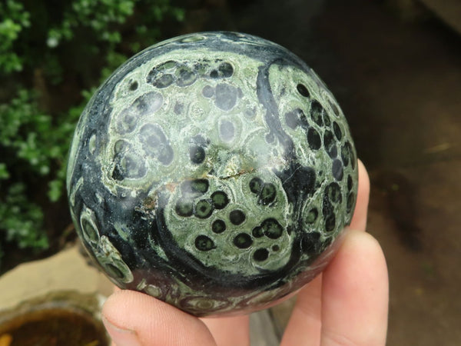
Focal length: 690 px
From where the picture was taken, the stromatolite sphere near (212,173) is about 16.2cm away.
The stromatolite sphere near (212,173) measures 7.0cm across.
